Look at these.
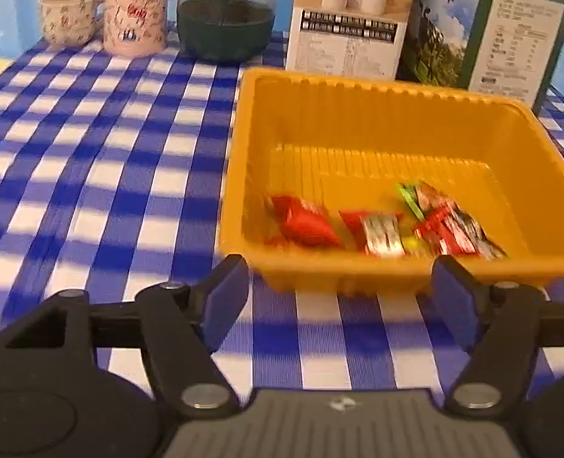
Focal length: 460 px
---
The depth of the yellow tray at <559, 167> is 32.9 centimeters.
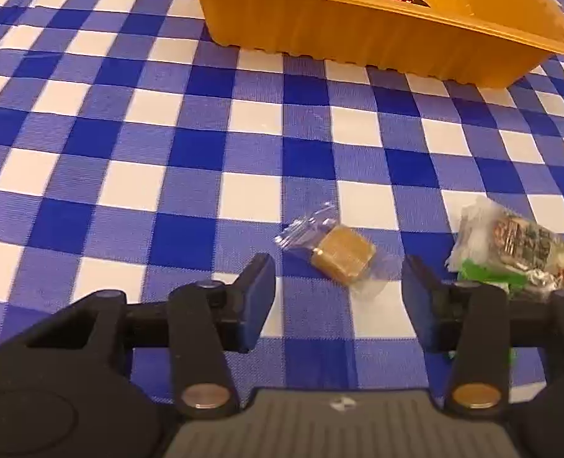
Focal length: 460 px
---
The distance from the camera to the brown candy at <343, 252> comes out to 19.0 centimeters.
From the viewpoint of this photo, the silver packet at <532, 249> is 18.9 centimeters away.
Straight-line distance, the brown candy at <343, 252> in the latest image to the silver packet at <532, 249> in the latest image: 8.7 centimeters.
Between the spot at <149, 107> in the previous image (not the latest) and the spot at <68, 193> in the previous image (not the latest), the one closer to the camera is the spot at <68, 193> in the previous image (not the latest).
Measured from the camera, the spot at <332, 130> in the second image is 24.6 centimeters away.
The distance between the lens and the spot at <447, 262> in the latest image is 20.4 centimeters.
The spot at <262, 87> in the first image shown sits 37.7 centimeters from the camera.
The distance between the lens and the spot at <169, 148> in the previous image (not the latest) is 40.2 centimeters.
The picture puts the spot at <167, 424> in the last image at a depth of 6.1 centimeters.
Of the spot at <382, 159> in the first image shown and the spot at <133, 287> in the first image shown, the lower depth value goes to the spot at <133, 287> in the first image shown.
